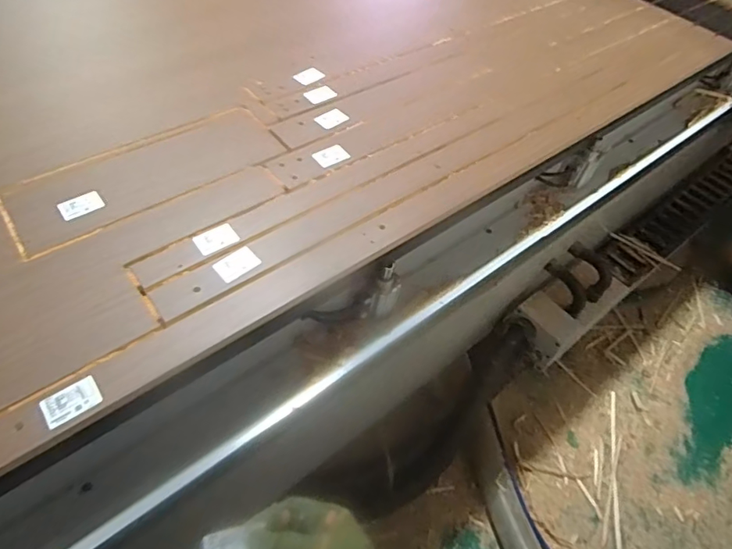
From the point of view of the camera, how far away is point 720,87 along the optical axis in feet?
5.186

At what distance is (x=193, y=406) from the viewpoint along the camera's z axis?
0.821m

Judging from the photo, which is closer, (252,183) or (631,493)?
(252,183)

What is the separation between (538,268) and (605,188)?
323mm

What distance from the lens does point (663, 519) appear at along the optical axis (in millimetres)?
1612

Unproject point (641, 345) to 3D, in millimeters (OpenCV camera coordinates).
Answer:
(1014, 251, 1973)

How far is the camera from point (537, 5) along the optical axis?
1.444m

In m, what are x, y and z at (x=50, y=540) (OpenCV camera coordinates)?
(-0.427, 0.355, 0.703)

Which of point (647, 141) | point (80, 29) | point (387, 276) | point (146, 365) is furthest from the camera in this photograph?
point (647, 141)

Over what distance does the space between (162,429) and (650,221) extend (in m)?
1.835

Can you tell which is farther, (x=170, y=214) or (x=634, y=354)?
(x=634, y=354)

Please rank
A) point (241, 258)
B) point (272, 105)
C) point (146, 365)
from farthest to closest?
1. point (272, 105)
2. point (241, 258)
3. point (146, 365)

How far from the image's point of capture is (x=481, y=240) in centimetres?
108.6

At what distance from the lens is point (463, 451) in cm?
158.9

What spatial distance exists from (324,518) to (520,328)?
120.2 centimetres

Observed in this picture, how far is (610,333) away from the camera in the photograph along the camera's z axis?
1975 millimetres

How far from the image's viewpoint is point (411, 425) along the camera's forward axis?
1.525m

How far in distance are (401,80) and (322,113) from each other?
23.7cm

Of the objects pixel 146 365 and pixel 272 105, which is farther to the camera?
pixel 272 105

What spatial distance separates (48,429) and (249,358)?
1.062 ft

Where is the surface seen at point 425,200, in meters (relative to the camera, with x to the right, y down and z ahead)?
(0.103, -0.135, 0.901)

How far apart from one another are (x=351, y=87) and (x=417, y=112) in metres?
0.156

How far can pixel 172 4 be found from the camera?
4.370 ft
